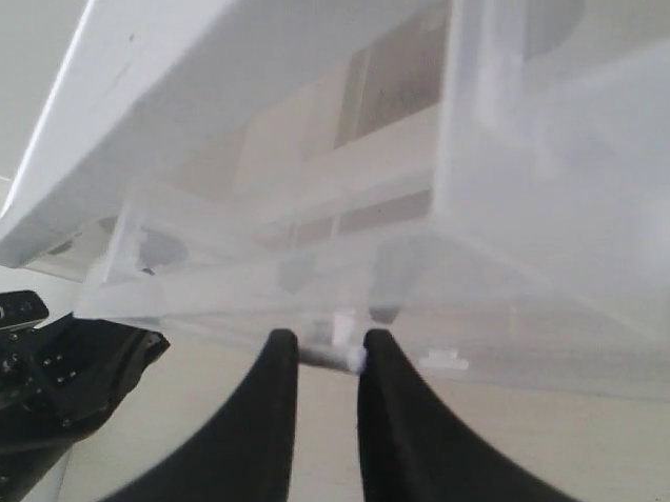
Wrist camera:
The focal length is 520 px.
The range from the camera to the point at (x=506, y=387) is 28 cm.
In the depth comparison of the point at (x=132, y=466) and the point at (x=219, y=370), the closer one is the point at (x=219, y=370).
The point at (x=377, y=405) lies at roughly 9 cm from the camera.
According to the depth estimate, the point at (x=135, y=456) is 63 cm from the camera.
